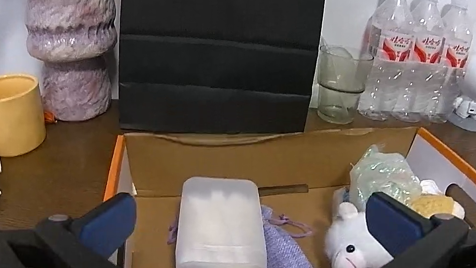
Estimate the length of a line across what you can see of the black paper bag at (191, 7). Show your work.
Physical span ≈ 25.2 cm
Opposite edges: (120, 0), (322, 21)
Span in the image = √((322 − 120)² + (21 − 0)²) = 203 px
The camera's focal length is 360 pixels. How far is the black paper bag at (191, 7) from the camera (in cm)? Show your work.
Distance = focal length × physical span / span in the image = 360 × 25.2 / 203 = 44.7 cm
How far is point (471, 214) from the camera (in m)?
0.297
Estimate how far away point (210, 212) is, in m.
0.261
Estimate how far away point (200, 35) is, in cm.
44.0
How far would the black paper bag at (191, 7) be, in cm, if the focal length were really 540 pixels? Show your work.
Distance = focal length × physical span / span in the image = 540 × 25.2 / 203 = 67.0 cm
